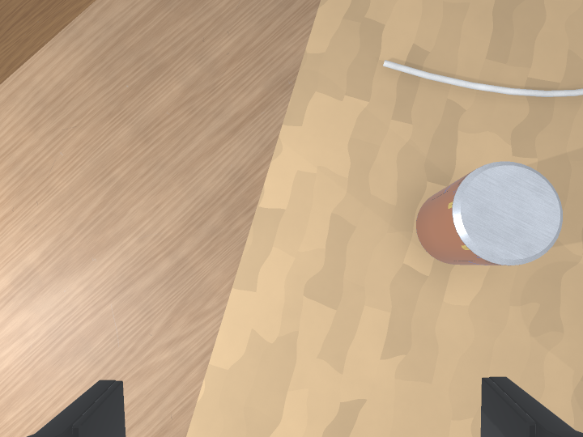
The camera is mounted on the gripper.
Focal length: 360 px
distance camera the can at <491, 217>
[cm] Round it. Approx. 25 cm.
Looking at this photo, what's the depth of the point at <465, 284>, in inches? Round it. Approx. 14 in.
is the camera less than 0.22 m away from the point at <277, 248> No.
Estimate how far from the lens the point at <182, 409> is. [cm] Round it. Approx. 36 cm.
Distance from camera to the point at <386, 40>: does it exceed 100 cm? No.
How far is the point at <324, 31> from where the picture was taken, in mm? Approx. 396 mm.
